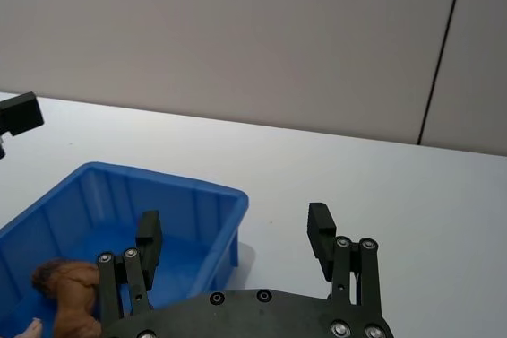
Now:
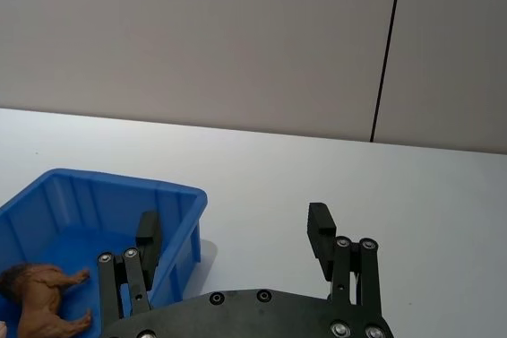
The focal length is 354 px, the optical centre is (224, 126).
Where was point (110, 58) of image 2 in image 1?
[146, 50]
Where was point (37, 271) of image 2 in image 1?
[72, 268]
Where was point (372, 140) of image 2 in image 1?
[419, 142]
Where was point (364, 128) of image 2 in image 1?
[411, 130]
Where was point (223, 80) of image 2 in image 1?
[262, 75]
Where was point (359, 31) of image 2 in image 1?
[413, 25]
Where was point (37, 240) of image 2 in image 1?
[72, 235]
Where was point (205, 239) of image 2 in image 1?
[243, 243]
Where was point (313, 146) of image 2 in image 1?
[356, 147]
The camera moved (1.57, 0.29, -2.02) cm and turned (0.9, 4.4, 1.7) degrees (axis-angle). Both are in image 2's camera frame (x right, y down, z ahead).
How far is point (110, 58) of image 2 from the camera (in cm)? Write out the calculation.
Match in image 1: (146, 50)
Lens distortion: small
Without the rotation = (146, 50) rotated by (-0.9, -4.4, -1.7) degrees = (115, 57)
Disparity in x = 115 − 110 = 5 px, too small to triangulate
Depth by eye ≈ 60.6 cm
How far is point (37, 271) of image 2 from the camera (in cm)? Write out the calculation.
Match in image 1: (72, 268)
Lens distortion: small
Without the rotation = (72, 268) rotated by (-0.9, -4.4, -1.7) degrees = (42, 285)
Disparity in y = 285 − 271 = 14 px
Pixels from centre = 285 − 126 = 159 px
Depth = (focal length × move down − pixels from centre × move ahead) / disparity = (354 × 0.29 − 159 × (-2.02)) / 14 = (102.66 − (-321.18)) / 14 = 423.84 / 14 = 30.3 cm
